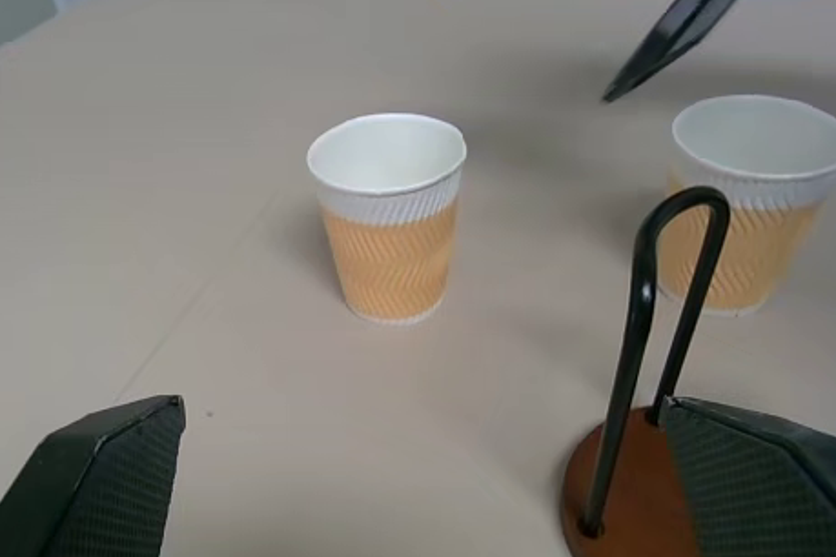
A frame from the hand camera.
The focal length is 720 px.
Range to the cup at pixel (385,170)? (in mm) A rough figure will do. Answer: 362 mm.
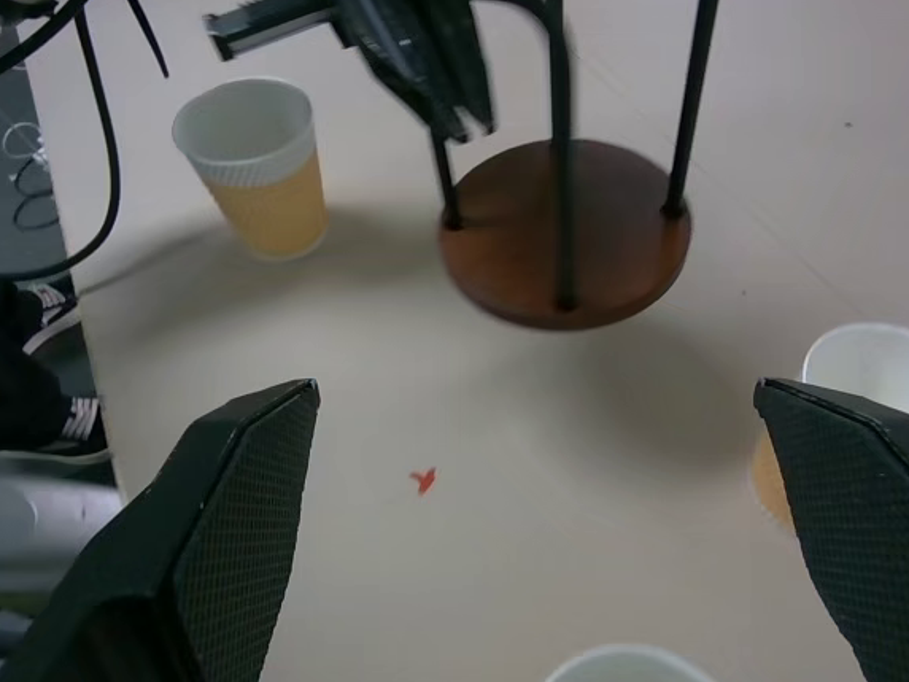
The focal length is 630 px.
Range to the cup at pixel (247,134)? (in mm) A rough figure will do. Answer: 365 mm.
